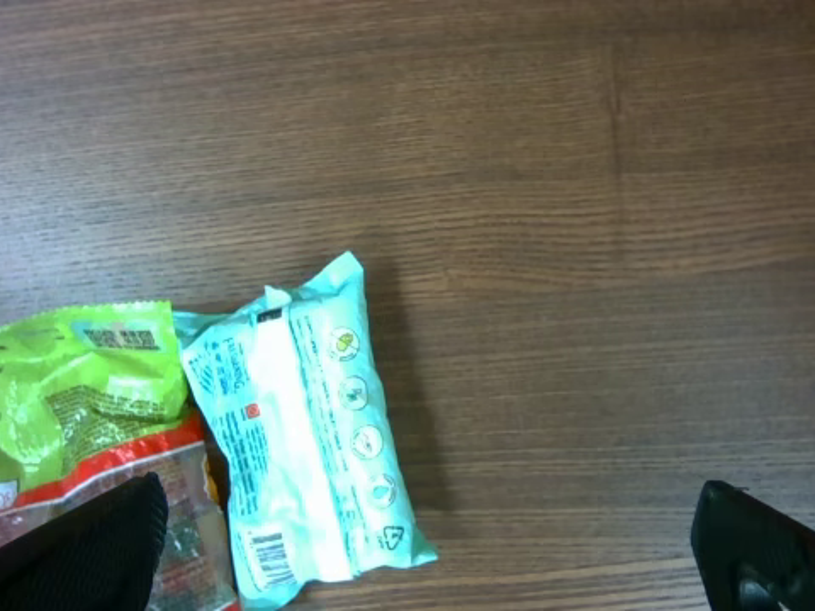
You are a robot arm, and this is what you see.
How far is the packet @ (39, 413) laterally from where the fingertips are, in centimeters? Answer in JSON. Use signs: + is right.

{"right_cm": -16.2}

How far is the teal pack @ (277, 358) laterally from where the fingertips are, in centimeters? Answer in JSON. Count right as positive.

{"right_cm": -5.8}

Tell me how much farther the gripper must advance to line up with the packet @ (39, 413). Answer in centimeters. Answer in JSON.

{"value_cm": 11.3}

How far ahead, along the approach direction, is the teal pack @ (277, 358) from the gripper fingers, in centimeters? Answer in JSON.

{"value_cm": 10.7}

